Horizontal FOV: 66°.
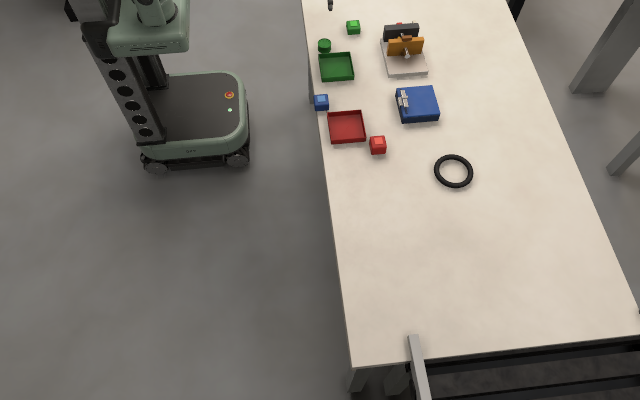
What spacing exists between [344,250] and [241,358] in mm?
885

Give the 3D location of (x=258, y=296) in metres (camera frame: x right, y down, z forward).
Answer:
(-0.287, 0.450, 2.312)

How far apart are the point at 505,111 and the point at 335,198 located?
0.758 meters

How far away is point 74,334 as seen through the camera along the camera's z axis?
2.223 meters

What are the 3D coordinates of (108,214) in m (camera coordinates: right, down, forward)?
(-1.074, 0.074, 2.517)

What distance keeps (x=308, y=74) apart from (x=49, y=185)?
1.488 metres

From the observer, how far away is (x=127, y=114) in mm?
2213

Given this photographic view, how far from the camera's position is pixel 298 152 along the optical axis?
2706 millimetres

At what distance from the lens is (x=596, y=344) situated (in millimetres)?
1483

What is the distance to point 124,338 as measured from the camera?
221.6cm

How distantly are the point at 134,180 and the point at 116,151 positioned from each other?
22.7 centimetres

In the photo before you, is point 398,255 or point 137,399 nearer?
point 398,255

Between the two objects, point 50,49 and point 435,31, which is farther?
point 50,49

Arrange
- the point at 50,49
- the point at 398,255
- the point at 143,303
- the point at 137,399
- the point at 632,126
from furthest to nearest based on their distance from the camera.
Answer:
the point at 50,49, the point at 632,126, the point at 143,303, the point at 137,399, the point at 398,255

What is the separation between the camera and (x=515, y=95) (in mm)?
1929

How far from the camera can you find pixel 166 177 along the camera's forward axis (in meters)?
2.625

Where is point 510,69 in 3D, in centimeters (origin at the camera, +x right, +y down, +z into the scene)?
(76.7, -52.5, 199.5)

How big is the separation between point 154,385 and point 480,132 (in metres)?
1.694

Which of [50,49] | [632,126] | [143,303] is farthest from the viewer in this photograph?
[50,49]

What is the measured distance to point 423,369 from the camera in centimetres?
140.7

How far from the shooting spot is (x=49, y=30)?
124.04 inches

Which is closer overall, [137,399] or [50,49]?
[137,399]

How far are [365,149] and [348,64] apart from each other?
416 mm
